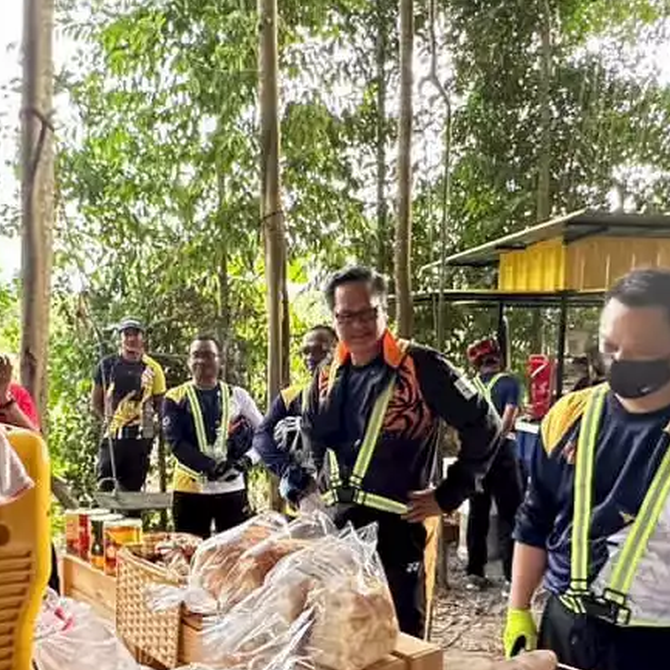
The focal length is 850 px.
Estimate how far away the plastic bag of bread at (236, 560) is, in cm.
223.6
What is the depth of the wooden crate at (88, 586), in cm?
292.0
